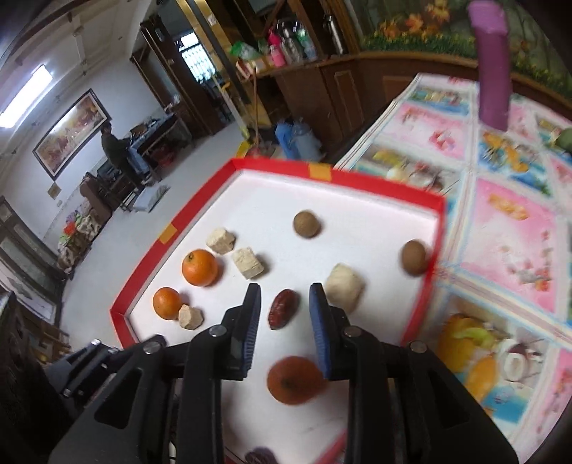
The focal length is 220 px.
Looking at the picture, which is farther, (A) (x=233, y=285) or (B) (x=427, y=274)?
(A) (x=233, y=285)

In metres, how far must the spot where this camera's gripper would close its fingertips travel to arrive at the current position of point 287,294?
0.027

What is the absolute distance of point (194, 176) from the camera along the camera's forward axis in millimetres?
2450

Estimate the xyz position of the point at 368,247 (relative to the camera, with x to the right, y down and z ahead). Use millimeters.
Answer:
(69, 10, 170)

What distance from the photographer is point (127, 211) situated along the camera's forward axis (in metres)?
2.869

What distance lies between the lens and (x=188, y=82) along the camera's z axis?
260.3 cm

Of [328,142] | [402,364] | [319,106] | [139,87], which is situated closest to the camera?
[402,364]

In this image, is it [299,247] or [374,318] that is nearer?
[374,318]

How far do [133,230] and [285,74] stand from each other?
244.3cm

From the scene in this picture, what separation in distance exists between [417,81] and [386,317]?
53.2cm

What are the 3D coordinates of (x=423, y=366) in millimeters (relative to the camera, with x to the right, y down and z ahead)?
(49, 46, 55)

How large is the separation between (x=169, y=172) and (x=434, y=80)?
3.546 metres

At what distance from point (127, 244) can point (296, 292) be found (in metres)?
2.761

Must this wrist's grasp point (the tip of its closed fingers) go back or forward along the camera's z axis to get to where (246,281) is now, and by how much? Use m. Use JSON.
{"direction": "forward", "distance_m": 0.061}

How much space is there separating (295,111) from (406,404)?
1.749 meters

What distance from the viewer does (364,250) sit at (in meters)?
0.170

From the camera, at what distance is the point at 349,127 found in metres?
1.338

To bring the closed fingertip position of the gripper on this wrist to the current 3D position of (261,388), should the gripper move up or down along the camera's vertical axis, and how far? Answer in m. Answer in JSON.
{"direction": "down", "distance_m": 0.074}

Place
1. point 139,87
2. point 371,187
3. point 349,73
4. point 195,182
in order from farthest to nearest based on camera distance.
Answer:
point 139,87
point 195,182
point 349,73
point 371,187

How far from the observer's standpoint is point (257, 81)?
154.9cm

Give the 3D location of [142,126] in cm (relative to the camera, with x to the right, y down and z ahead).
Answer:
(-260.7, -201.5, 310.2)

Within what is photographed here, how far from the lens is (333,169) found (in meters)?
0.202

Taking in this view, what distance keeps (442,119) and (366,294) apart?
32.1 cm

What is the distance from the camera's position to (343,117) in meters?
1.289

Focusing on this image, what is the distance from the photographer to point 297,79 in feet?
3.937

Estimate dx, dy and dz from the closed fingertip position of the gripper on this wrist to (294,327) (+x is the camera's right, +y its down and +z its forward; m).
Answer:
(0.007, 0.031, 0.023)

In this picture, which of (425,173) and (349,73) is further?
(349,73)
